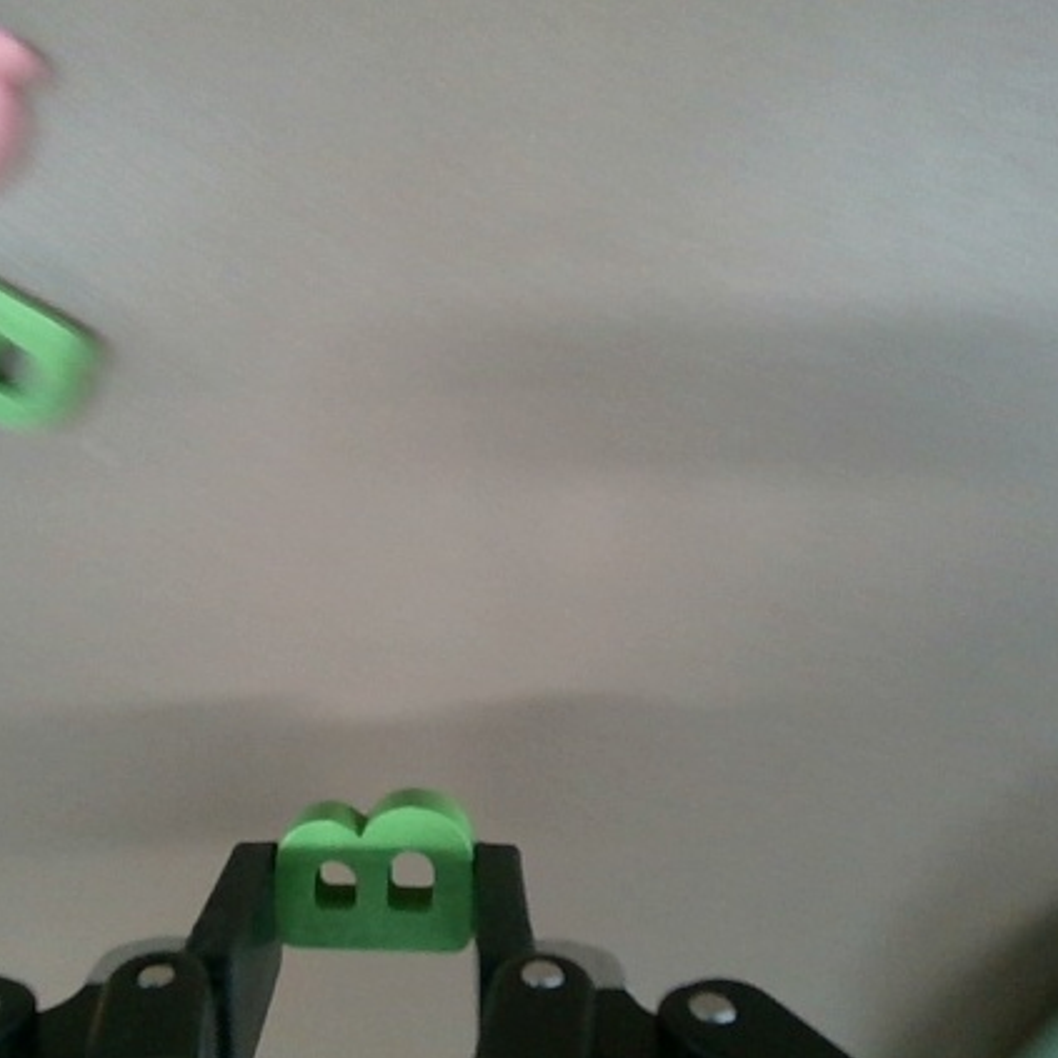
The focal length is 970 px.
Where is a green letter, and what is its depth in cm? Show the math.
Location: (376, 871)
Edges: (276, 871), (471, 871)
Size in the image = 471 - 276 = 195 px
True size: about 3.1 cm
Distance = focal length * true size / size in the image = 970 * 3.1 / 195 = 15.4 cm
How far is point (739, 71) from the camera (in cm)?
17.9
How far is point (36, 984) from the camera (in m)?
0.23
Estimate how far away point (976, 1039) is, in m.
0.24
